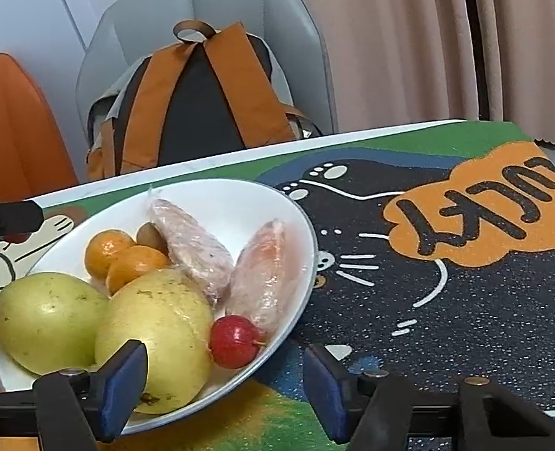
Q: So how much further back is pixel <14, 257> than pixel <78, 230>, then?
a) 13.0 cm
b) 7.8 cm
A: b
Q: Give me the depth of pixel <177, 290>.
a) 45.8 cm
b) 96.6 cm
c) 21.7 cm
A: c
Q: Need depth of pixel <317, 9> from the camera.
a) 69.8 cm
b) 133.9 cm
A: b
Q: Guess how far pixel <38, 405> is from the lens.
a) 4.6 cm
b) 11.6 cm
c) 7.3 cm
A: c
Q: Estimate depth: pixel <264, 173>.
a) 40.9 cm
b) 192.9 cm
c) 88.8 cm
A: a
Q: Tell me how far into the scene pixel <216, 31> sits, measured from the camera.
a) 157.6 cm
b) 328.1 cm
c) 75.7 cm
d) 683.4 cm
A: c
